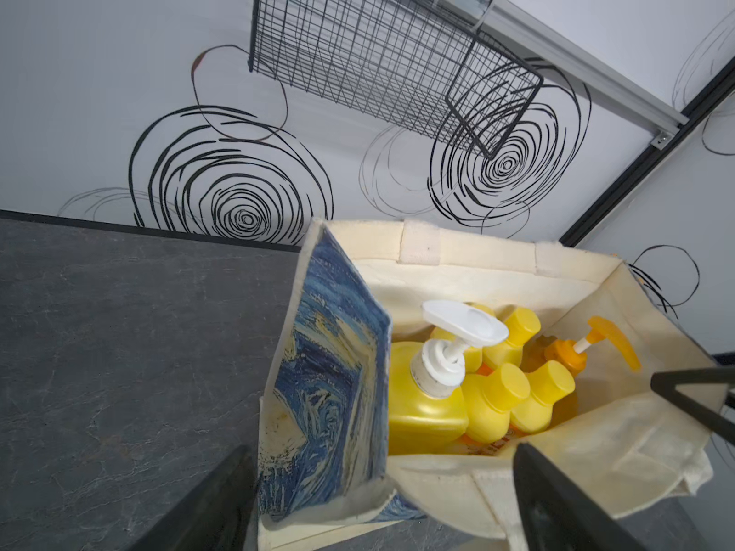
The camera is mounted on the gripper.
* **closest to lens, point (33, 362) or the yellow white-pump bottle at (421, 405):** the yellow white-pump bottle at (421, 405)
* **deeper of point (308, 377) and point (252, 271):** point (252, 271)
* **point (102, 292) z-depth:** 41.2 cm
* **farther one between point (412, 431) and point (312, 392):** point (312, 392)
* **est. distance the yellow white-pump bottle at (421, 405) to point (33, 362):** 40.9 cm
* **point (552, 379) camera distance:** 24.7 cm
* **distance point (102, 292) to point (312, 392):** 34.1 cm
